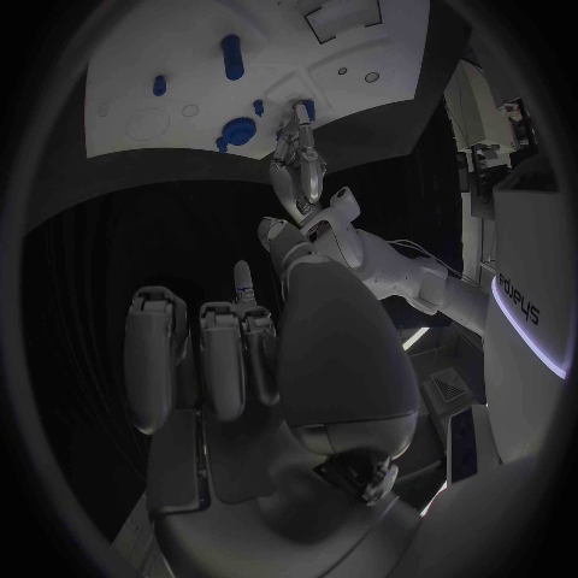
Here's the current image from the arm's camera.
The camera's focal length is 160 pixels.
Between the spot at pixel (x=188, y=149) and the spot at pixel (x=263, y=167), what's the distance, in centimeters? Roughly 28.0 cm
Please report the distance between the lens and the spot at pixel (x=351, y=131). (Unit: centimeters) Roughly 32.0 cm
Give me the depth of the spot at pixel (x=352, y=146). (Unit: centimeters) Roughly 41.1 cm
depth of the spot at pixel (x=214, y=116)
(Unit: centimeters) Roughly 18.1 cm
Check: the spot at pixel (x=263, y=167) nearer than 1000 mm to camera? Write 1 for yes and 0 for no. 1
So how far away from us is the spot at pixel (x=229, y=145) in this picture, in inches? Roughly 11.0 in
